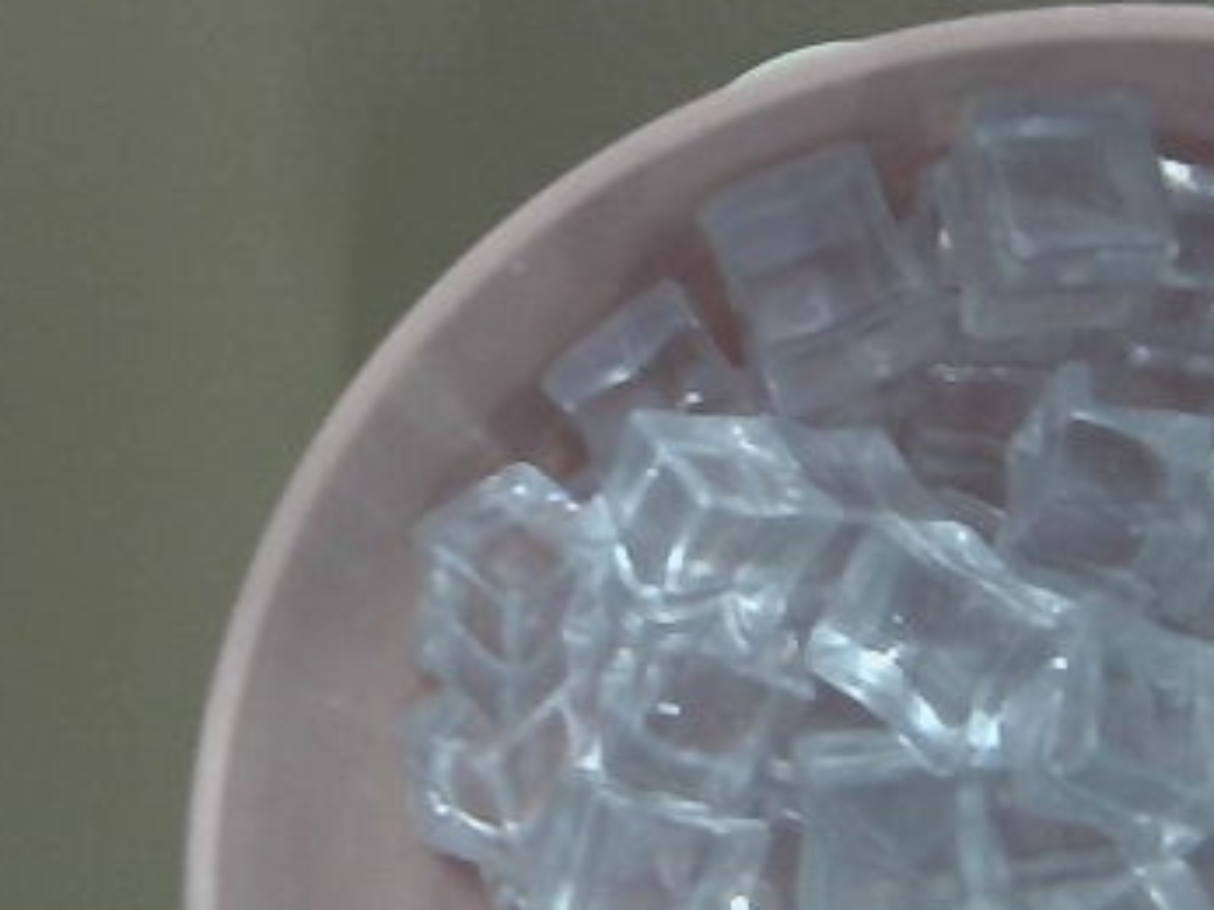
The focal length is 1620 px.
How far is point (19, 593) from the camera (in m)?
0.309
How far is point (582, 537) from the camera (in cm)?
20.6
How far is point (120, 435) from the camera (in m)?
0.303
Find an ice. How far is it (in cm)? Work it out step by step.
Position in the image: (897, 852)
Opposite edges: (803, 857), (987, 834)
Span in pixels = √((987 − 803)² + (857 − 834)²) = 185 px
Real span ≈ 2.3 cm
Depth = focal length × real span ÷ span in pixels = 1620 × 2.3 ÷ 185 = 20.1 cm
